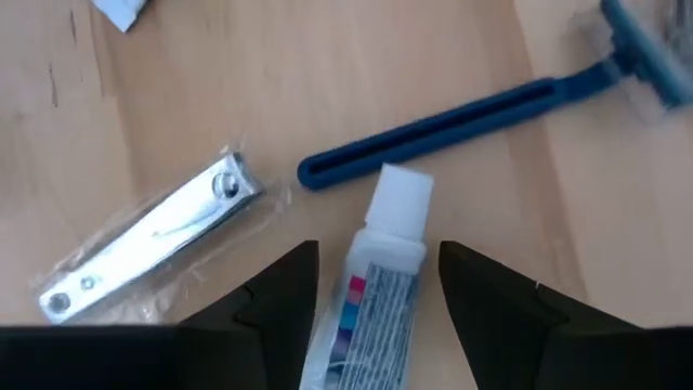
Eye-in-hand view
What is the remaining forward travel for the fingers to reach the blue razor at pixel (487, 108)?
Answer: 16 mm
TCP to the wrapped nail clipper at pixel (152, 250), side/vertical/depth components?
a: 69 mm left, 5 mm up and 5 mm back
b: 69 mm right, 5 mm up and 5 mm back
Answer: a: 69 mm left, 5 mm up and 5 mm back
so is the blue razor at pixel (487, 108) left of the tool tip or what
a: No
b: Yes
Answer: a: No
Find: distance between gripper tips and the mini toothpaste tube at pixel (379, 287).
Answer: 14 mm
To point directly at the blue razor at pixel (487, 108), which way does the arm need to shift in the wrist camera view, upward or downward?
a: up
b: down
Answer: a: up
